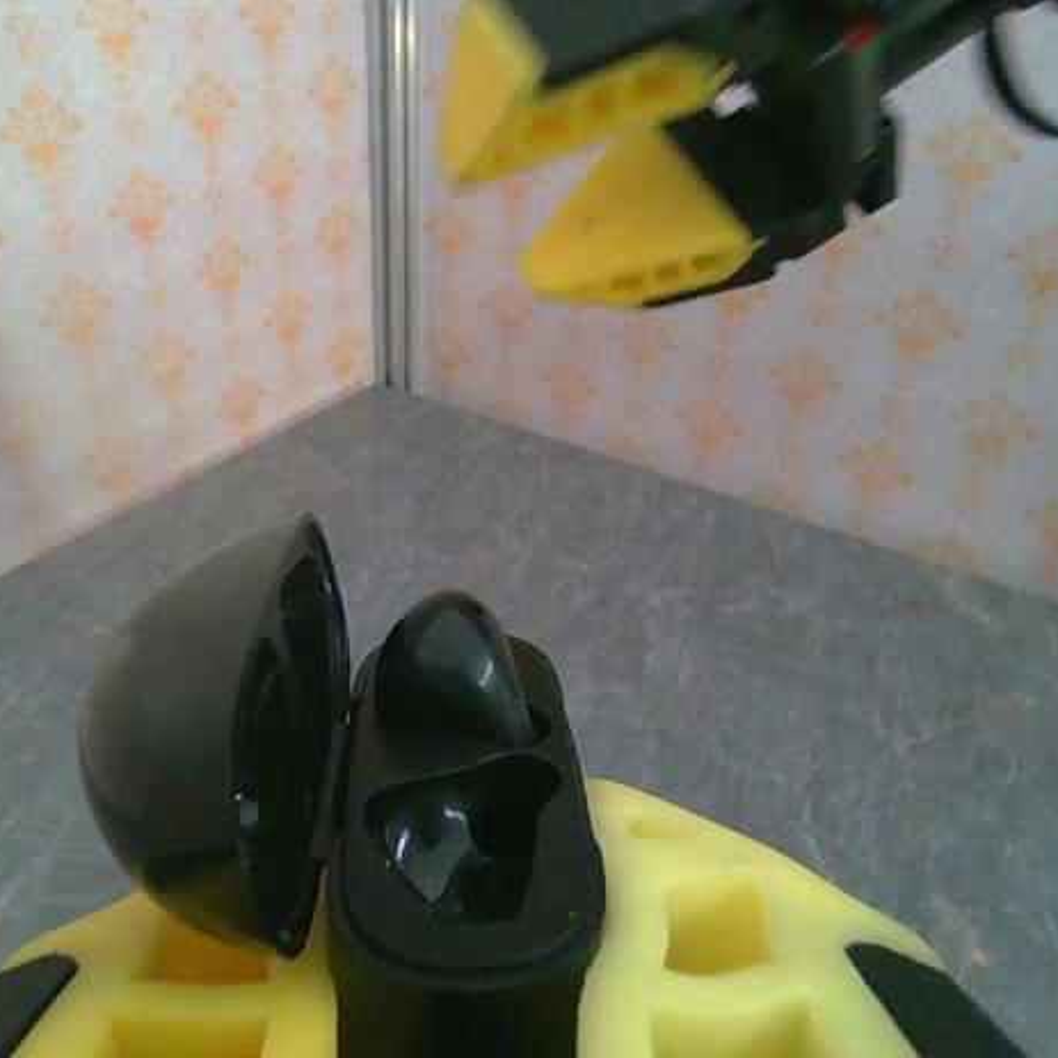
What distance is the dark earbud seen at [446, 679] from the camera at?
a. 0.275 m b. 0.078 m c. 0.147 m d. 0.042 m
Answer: b.
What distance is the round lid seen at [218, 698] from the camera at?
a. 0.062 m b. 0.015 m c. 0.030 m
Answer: a.
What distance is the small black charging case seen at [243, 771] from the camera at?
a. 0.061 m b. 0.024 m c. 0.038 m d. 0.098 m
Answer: a.
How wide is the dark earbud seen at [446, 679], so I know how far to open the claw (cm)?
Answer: 1.2 cm
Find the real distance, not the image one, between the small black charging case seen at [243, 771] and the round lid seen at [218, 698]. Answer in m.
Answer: 0.005 m
